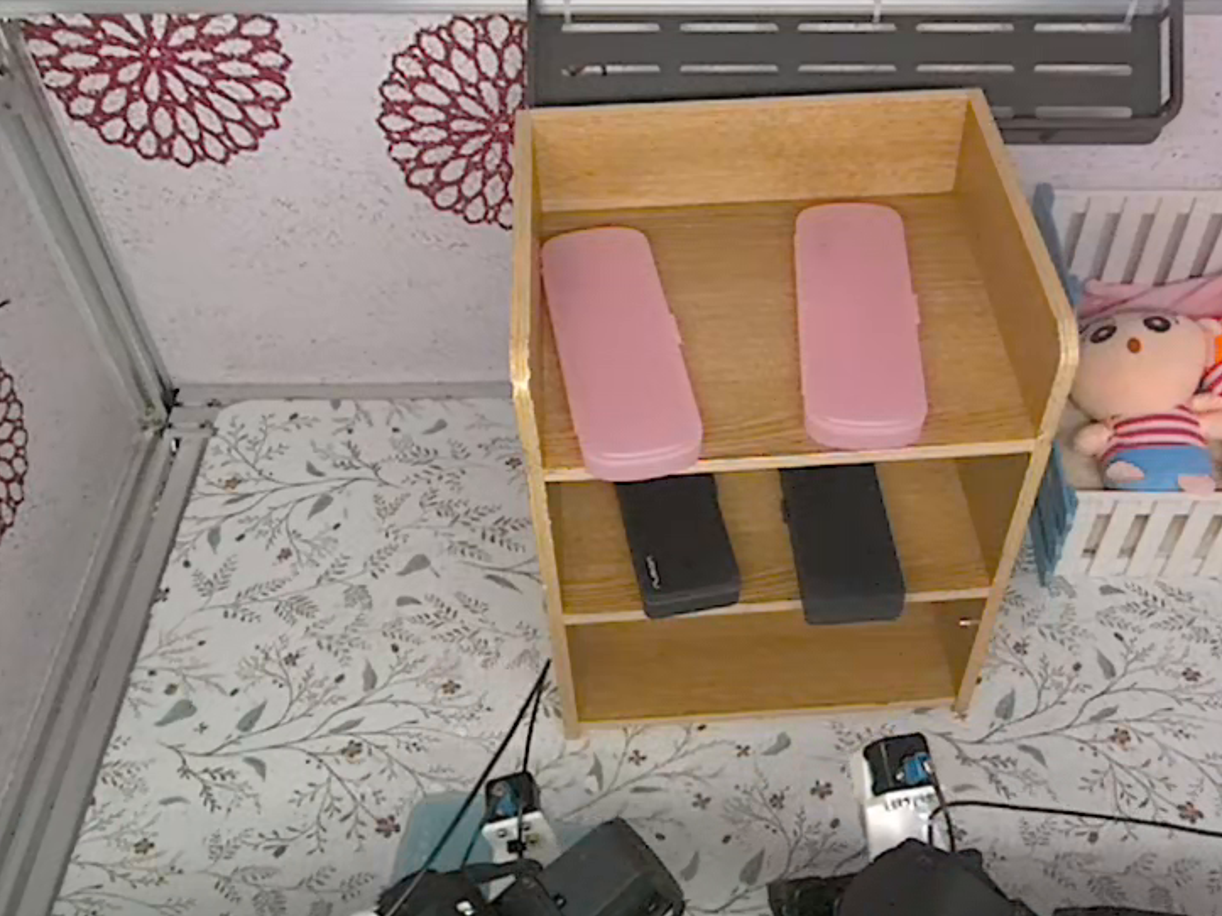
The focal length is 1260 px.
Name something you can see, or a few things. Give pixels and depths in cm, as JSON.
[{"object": "wooden three-tier shelf", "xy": [780, 367], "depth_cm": 80.2}, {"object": "pink striped plush doll", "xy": [1143, 355], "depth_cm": 105.0}]
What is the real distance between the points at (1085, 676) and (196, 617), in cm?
75.2
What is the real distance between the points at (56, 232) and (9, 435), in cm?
19.0
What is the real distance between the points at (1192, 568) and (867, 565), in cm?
37.0
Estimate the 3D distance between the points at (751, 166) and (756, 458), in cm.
24.8
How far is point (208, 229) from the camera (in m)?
1.133
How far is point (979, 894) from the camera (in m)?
0.597
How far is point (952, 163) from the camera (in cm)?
89.6
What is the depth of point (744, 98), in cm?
85.8
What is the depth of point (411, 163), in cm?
109.0
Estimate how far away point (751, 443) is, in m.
0.764
